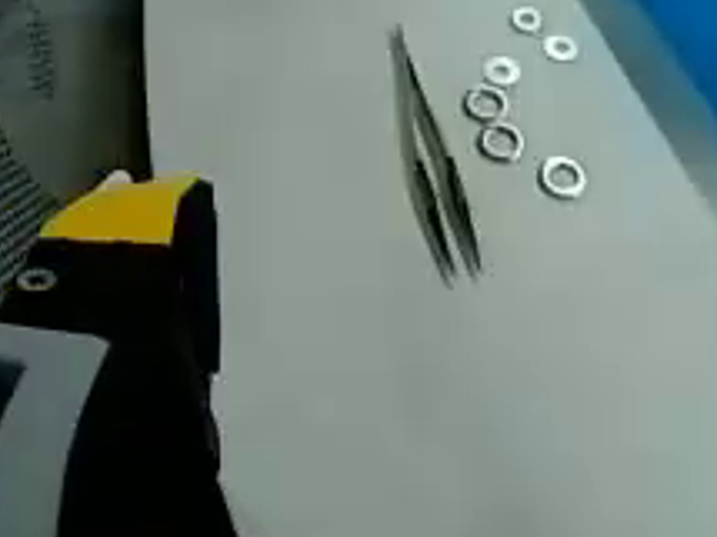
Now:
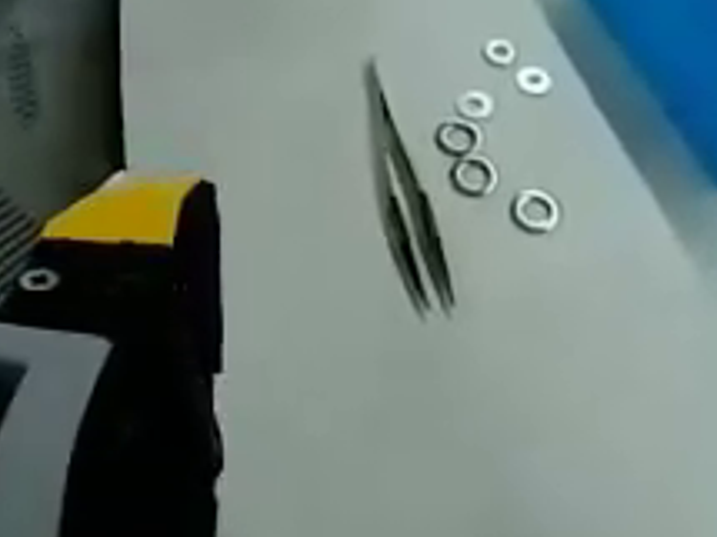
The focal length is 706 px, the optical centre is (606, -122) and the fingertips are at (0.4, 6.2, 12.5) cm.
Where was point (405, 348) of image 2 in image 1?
[426, 317]
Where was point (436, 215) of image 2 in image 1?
[463, 180]
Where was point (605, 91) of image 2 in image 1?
[632, 59]
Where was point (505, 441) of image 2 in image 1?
[527, 412]
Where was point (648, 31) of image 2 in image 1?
[675, 0]
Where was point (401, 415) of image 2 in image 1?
[422, 385]
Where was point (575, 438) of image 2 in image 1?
[598, 409]
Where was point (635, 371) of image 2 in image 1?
[659, 340]
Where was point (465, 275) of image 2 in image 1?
[491, 240]
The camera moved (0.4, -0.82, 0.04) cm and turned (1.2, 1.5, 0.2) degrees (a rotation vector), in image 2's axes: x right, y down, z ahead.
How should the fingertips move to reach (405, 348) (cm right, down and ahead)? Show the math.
In image 1: (426, 317)
Lens distortion: too large to triangulate
Depth by eye ≈ 19.2 cm
Right of the camera ≈ -6.8 cm
Down from the camera ≈ 15.8 cm
Offset = (right, down, depth) - fingertips = (-6.8, 15.8, 19.2) - (0.4, 6.2, 12.5) = (-7.2, 9.6, 6.7) cm
Would the fingertips close on that exact spot? no
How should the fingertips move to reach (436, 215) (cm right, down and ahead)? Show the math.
In image 1: (463, 180)
Lens distortion: too large to triangulate
Depth by eye ≈ 24.2 cm
Right of the camera ≈ -6.5 cm
Down from the camera ≈ 12.8 cm
Offset = (right, down, depth) - fingertips = (-6.5, 12.8, 24.2) - (0.4, 6.2, 12.5) = (-6.9, 6.6, 11.7) cm
Would the fingertips close on that exact spot? no
